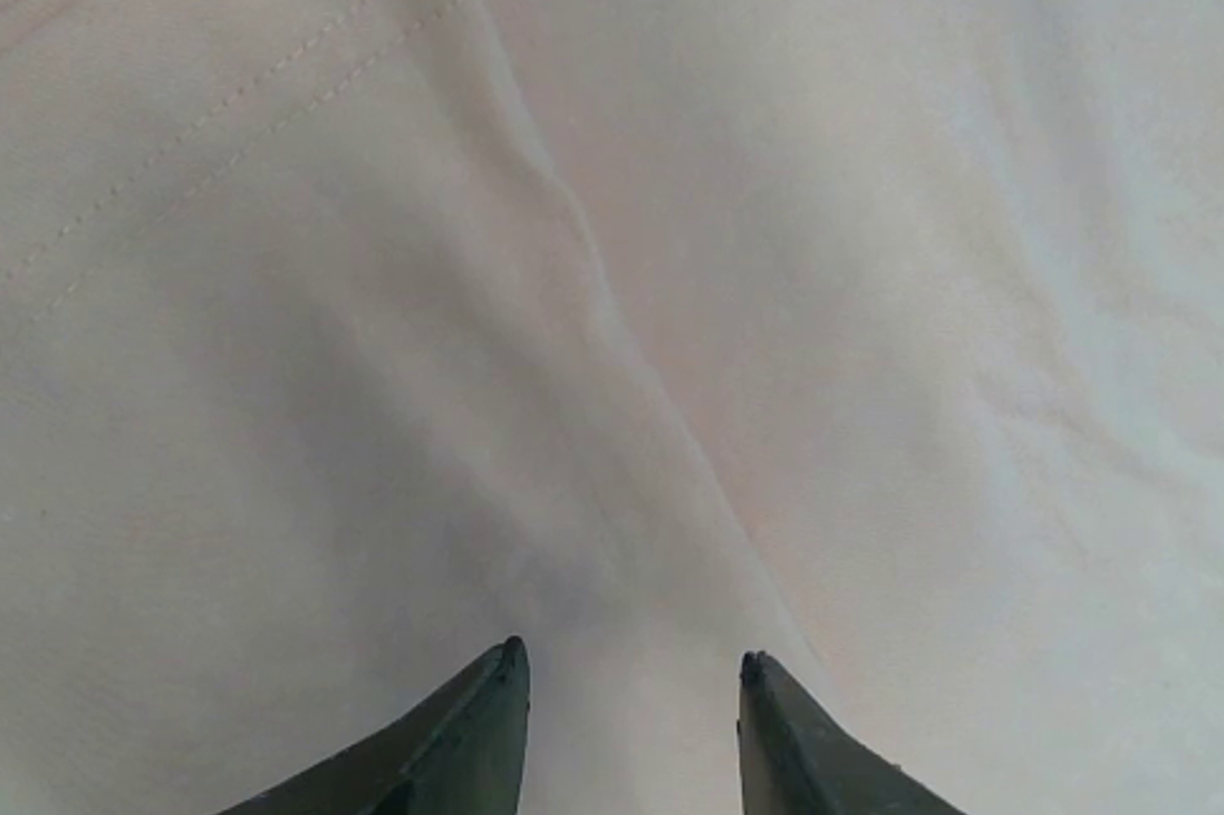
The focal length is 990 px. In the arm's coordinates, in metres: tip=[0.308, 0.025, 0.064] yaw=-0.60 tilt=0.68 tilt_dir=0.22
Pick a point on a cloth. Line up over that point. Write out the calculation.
Cloth: pixel (362, 309)
Where the gripper would land: (511, 550)
Error right in the image ≈ -0.024 m
Error up in the image ≈ 0.047 m
Image right, in the arm's axes = (cos(yaw), sin(yaw)) = (cos(-0.60), sin(-0.60)) = (0.825, -0.565)
Image up, in the arm's axes = (-sin(yaw), cos(yaw)) = (0.565, 0.825)
Move = error right × image right + error up × image up = -0.024 × (0.825, -0.565) + 0.047 × (0.565, 0.825) = (0.007, 0.052) m
Target = tip + move = (0.308, 0.025) + (0.007, 0.052) = (0.315, 0.077) m
Length of the move = √(0.007² + 0.052²) = 0.052 m
Lined up to begin with (within 0.02 m)? 0.052 ≥ 0.02, so no
